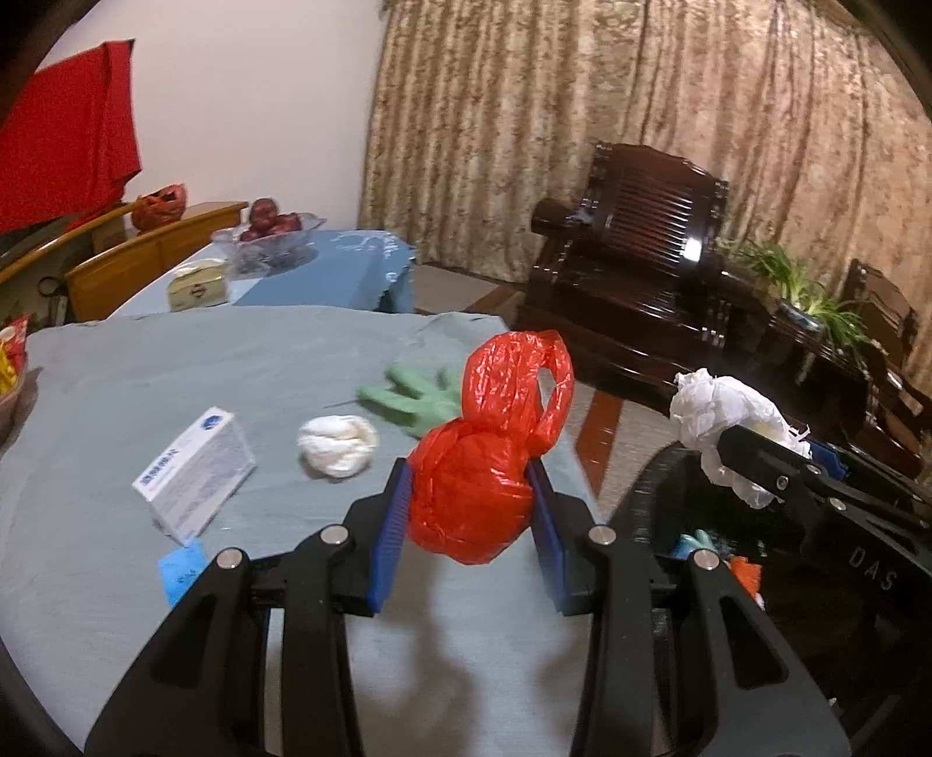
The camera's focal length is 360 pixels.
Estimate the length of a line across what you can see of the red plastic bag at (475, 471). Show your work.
Actual size ≈ 8.0 cm
Endpoints: (446, 554), (525, 332)
Size in the image = √((525 − 446)² + (554 − 332)²) = 236 px
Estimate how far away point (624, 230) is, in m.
1.516
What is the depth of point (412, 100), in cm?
177.7
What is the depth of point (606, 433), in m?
1.113
